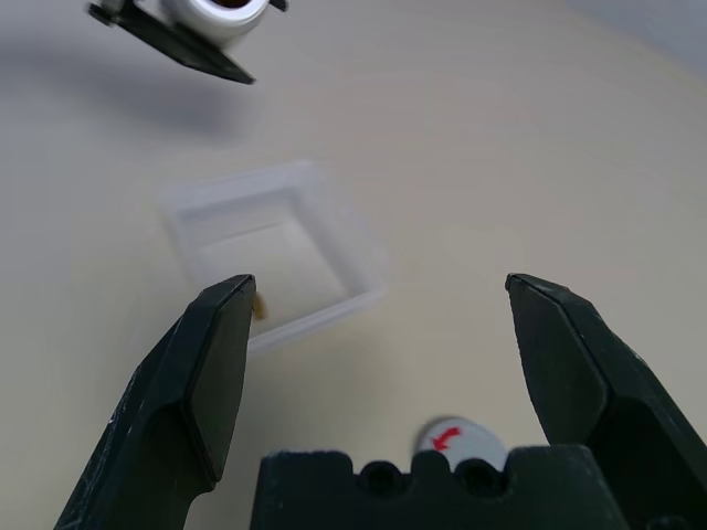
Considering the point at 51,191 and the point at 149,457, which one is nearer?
the point at 149,457

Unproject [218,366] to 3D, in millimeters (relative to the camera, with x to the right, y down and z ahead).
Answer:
(-27, 22, 93)

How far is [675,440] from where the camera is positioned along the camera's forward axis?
6.6 centimetres

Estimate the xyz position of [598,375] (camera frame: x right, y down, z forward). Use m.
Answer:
(0.046, 0.020, 0.078)

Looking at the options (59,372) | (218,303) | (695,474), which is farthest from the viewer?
(59,372)

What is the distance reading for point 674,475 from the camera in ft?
0.21

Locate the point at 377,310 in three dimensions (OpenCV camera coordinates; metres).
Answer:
(0.020, 0.031, 0.283)

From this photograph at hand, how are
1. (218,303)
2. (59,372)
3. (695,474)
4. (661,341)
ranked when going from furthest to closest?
1. (661,341)
2. (59,372)
3. (218,303)
4. (695,474)

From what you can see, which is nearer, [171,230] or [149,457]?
[149,457]

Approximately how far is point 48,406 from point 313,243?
0.18 m

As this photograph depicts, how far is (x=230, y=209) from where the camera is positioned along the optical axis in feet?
1.00

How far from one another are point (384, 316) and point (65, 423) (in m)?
0.18

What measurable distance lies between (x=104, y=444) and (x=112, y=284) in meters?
0.22

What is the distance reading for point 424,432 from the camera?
0.774ft

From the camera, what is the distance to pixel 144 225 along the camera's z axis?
0.936ft

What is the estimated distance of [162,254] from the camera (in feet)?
0.91

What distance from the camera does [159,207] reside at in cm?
29.4

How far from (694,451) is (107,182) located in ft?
1.07

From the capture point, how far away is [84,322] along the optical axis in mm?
241

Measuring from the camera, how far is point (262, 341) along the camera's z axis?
0.818 feet

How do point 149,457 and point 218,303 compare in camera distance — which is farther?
point 218,303

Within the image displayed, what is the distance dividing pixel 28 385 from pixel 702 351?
17.05 inches

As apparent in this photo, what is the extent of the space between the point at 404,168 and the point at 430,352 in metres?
0.17
